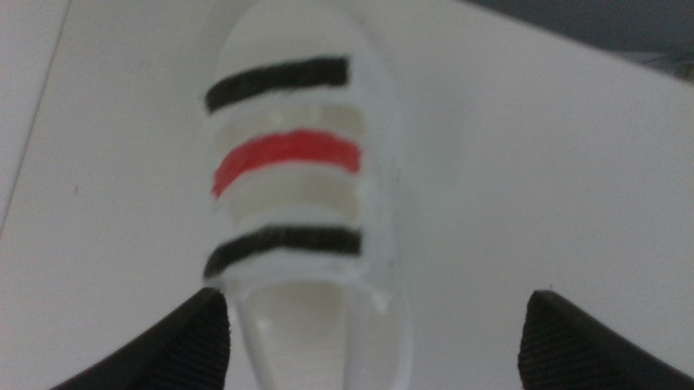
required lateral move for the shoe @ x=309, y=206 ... left
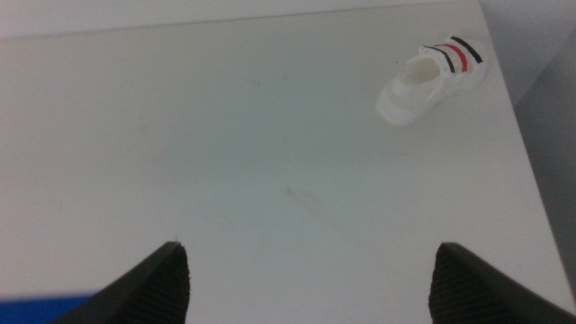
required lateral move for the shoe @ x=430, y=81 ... right
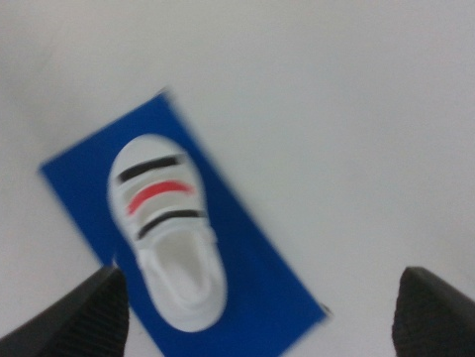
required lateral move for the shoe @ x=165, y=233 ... left
